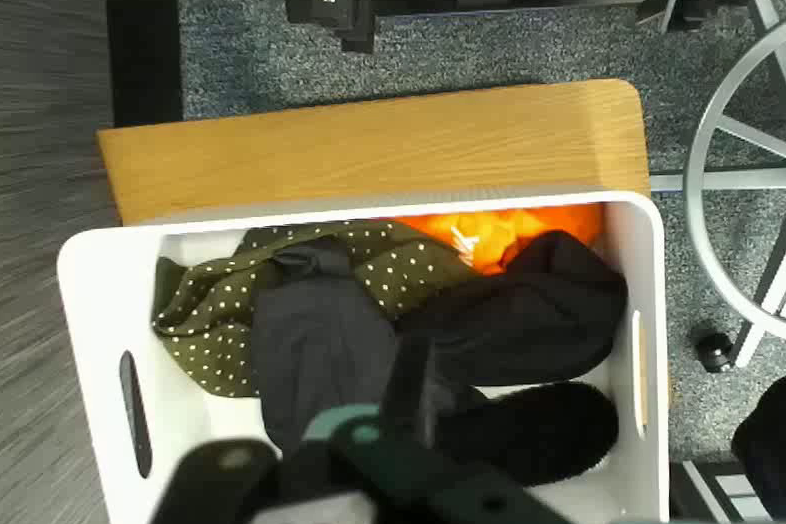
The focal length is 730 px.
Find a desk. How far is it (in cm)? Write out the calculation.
Location: (381, 149)
Edges: (105, 166), (645, 136)
Size in pixels = sqrt((645 - 105)^2 + (166 - 136)^2) = 541 px
Real size: about 45.3 cm
Distance from the camera = focal length * real size / size in pixels = 730 * 45.3 / 541 = 61.1 cm
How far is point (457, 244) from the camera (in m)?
0.562
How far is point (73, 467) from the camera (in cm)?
91.6
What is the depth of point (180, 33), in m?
1.242
